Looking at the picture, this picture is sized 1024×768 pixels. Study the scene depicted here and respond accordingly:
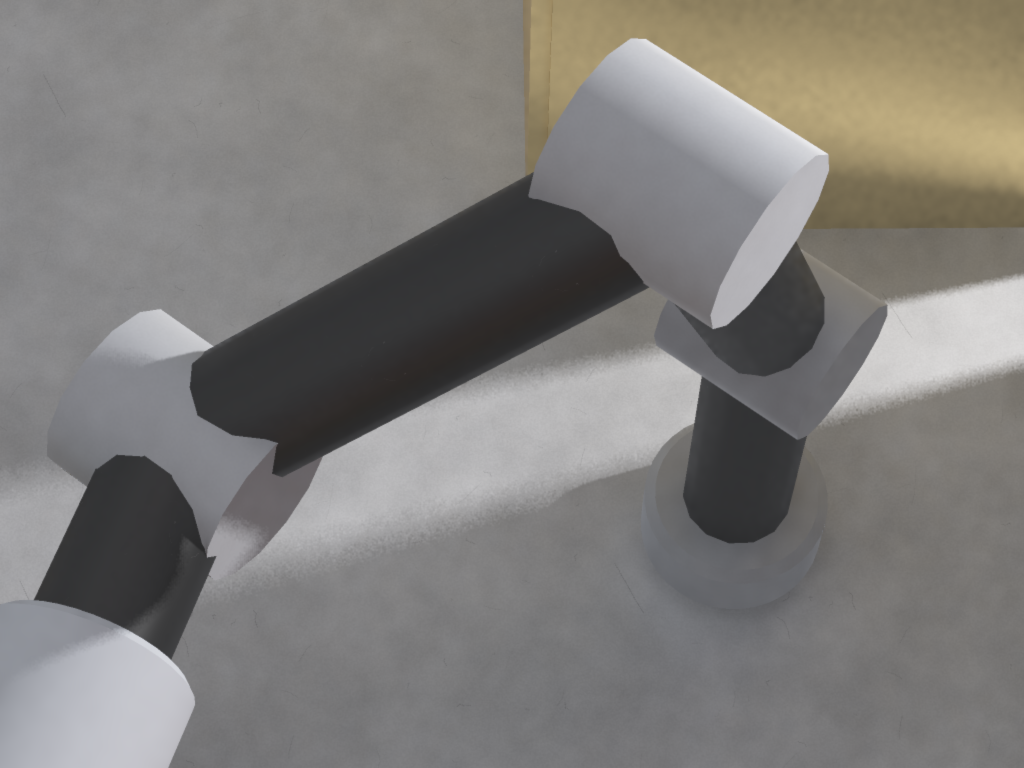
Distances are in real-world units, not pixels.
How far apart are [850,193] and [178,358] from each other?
0.431 metres

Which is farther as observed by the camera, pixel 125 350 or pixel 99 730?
pixel 125 350

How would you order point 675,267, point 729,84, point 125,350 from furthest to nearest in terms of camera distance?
point 729,84 → point 125,350 → point 675,267

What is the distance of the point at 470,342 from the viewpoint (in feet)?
2.418

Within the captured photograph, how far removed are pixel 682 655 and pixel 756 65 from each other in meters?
0.231

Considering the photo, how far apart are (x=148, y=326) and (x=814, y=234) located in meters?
0.443

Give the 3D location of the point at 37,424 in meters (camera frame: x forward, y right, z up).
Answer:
(1.114, -0.193, -0.016)

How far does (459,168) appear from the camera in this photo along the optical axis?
1168 millimetres

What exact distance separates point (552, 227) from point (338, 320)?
0.068 m

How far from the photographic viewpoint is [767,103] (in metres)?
1.065

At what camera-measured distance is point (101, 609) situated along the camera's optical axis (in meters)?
0.740

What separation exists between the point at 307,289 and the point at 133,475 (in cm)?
38.8

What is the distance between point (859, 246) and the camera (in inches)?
45.38

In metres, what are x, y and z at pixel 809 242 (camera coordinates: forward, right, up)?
(1.153, 0.125, 0.060)

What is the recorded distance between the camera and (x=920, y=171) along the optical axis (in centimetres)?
111.4

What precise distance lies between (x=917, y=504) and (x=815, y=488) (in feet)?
0.189

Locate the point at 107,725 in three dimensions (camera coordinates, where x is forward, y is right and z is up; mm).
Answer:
(718, -106, -89)

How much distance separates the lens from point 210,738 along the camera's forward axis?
1057 millimetres

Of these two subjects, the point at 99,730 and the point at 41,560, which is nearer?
the point at 99,730

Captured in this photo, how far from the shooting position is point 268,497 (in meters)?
0.781

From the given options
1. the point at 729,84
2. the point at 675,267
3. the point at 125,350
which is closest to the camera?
the point at 675,267

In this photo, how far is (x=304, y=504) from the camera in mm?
1099
